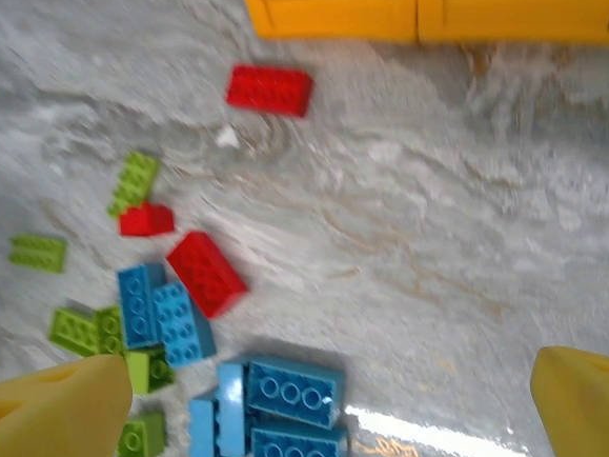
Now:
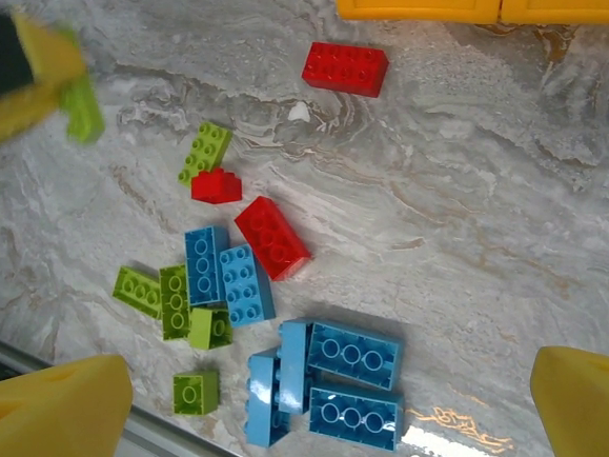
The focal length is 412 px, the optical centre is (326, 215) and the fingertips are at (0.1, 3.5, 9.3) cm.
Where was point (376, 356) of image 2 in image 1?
[314, 394]
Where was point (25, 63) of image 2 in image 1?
out of view
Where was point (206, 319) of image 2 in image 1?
[143, 363]
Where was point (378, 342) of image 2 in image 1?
[316, 380]
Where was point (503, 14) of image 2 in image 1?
[420, 31]
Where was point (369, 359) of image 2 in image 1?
[308, 397]
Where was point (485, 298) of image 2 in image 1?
[421, 326]
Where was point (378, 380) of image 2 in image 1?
[317, 419]
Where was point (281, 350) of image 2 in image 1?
[219, 392]
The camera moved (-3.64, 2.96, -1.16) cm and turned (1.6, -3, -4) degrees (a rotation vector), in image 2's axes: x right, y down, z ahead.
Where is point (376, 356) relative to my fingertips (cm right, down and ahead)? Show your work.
In image 1: (314, 394)
Lens distortion: small
With the camera's turn undone = (314, 394) rotated by (-1.6, 3, 4) degrees = (323, 407)
Disparity in x = 323 - 376 = -53 px
Pixels from centre = 323 - 326 = -3 px
Depth = (focal length * move right - pixels from centre * move ahead) / disparity = (412 * (-3.64) - (-3) * (-1.16)) / (-53) = (-1499.68 - 3.48) / (-53) = -1503.16 / (-53) = 28.4 cm
Right of the camera = (x - centre x) * depth / focal length = (376 - 326) * 28.4 / 412 = 3.4 cm
Down from the camera = (y - centre y) * depth / focal length = (356 - 215) * 28.4 / 412 = 9.7 cm
From the fingertips = (right, down, depth) - fingertips = (3.4, 9.7, 28.4) - (0.1, 3.5, 9.3) = (3.3, 6.2, 19.1) cm
Between the fingers? no
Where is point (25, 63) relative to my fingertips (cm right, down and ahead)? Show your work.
In image 1: out of view, so can't triangulate
Estimated depth: about 19.8 cm
Right of the camera: about -14.7 cm
Down from the camera: about -7.4 cm
From the fingertips = (right, down, depth) - fingertips = (-14.7, -7.4, 19.8) - (0.1, 3.5, 9.3) = (-14.8, -10.9, 10.5) cm
Between the fingers? no
